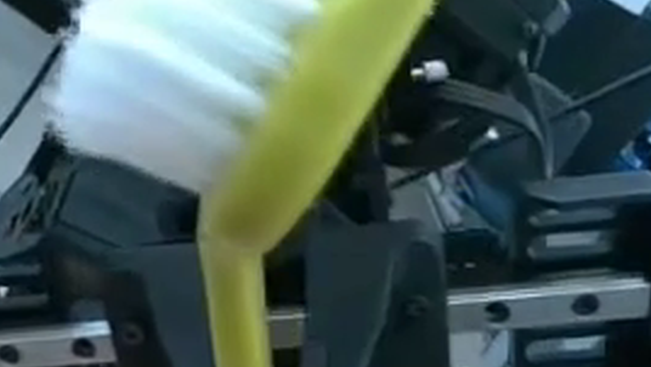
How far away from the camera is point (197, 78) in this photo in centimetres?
8.6

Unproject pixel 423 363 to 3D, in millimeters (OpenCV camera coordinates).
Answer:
(22, 41, 178)

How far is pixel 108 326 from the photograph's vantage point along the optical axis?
0.632 feet

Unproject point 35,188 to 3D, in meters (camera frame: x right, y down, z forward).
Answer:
(-0.244, 0.003, 0.637)

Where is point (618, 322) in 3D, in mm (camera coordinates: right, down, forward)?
(72, 35, 205)

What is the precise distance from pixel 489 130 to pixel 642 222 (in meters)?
0.060

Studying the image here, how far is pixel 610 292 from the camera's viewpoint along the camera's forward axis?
19.3 cm

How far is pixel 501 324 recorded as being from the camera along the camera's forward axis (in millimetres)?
197

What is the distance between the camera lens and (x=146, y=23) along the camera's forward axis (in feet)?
0.279

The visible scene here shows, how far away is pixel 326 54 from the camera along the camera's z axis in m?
0.086

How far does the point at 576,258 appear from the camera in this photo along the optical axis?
20.0cm

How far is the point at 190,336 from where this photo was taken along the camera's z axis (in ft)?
0.521

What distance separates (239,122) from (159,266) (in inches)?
3.59

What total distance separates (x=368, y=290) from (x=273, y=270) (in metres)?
0.034

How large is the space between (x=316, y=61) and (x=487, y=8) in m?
0.172

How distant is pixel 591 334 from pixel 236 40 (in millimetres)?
154

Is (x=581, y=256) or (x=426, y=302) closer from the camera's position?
(x=426, y=302)

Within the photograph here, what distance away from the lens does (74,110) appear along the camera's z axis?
87mm
